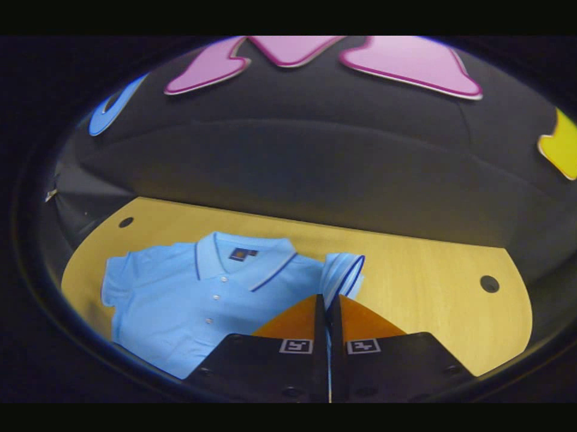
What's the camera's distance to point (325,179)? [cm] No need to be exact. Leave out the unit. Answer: 26
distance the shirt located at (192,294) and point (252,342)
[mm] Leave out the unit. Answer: 234
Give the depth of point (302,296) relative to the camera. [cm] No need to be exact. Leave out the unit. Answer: 23
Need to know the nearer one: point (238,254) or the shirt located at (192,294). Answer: shirt located at (192,294)
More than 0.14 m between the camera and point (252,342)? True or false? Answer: false
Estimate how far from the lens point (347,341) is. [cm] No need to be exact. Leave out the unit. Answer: 6
